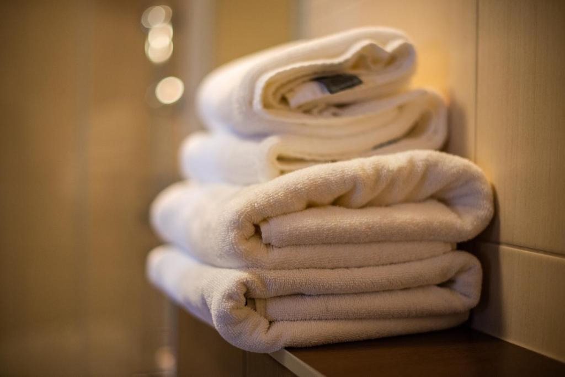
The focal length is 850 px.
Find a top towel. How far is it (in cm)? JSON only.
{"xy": [309, 85], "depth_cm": 83.5}
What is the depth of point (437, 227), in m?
0.780
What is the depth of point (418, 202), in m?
0.812
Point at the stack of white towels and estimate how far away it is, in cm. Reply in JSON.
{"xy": [316, 211], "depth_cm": 75.6}
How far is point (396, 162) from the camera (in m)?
0.775
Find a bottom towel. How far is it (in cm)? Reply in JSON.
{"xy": [321, 298], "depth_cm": 75.2}
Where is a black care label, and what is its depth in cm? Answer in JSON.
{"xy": [338, 81], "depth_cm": 83.7}
